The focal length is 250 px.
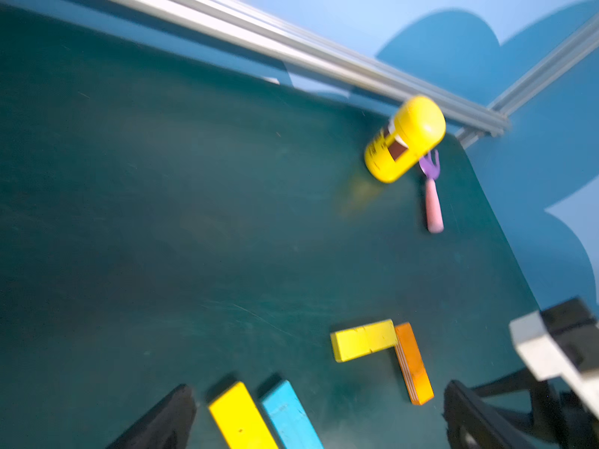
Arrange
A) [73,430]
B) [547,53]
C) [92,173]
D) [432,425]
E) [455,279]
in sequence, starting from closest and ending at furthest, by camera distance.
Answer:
[73,430], [92,173], [432,425], [455,279], [547,53]

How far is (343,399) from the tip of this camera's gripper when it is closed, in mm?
202

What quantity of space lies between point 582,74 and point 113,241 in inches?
30.73

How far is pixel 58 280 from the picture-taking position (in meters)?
0.206

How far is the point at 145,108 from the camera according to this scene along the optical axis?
11.58 inches

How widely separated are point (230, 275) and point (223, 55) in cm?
27.8

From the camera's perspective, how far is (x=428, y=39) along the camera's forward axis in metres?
0.397

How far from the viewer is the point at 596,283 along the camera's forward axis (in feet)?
1.423

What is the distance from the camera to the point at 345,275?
0.312m

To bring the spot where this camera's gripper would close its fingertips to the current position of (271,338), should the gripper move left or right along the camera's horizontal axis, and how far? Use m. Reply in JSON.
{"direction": "left", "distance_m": 0.035}

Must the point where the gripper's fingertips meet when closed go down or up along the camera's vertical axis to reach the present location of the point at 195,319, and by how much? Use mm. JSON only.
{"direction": "down", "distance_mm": 25}

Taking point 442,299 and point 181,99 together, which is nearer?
point 181,99

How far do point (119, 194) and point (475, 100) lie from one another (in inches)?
25.85

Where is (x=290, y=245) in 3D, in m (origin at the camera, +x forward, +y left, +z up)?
(0.298, 0.009, -0.024)

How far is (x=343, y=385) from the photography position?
25.7 cm

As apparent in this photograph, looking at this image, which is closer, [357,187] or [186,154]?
[186,154]

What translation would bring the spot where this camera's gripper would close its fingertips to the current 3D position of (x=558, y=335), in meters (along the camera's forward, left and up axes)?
(0.052, -0.159, -0.011)

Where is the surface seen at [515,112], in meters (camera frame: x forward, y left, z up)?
(0.532, -0.482, 0.234)

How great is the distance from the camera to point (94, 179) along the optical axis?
0.245 m

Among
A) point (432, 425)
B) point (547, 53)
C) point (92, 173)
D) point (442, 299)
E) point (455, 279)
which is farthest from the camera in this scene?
point (547, 53)

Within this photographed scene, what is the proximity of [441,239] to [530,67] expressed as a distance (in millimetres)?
388

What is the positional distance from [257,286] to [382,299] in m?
0.167

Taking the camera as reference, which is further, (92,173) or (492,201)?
(492,201)

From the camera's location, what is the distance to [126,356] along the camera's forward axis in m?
0.203

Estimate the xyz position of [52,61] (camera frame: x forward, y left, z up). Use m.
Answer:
(0.274, 0.238, 0.148)

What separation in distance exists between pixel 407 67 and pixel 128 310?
501 mm

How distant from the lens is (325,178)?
0.363m
